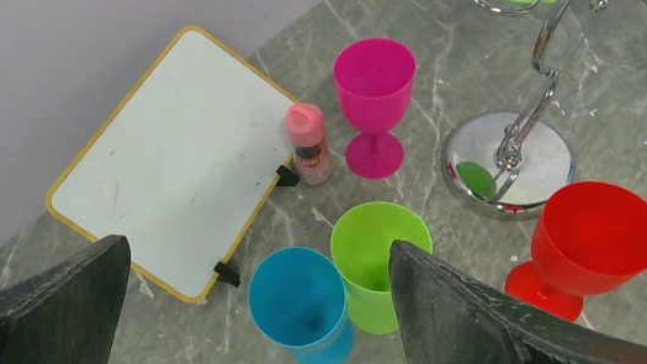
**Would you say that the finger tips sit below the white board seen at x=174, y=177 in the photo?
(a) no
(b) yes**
(b) yes

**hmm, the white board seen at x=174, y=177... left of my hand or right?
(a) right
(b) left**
(b) left

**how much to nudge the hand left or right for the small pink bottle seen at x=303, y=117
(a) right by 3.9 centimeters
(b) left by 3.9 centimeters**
(a) right by 3.9 centimeters

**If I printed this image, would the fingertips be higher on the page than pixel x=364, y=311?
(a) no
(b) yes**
(b) yes

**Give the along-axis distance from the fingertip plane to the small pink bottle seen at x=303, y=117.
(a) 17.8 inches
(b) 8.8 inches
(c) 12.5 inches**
(c) 12.5 inches

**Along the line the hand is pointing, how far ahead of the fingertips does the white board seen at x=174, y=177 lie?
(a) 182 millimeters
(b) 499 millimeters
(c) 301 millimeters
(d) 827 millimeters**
(c) 301 millimeters

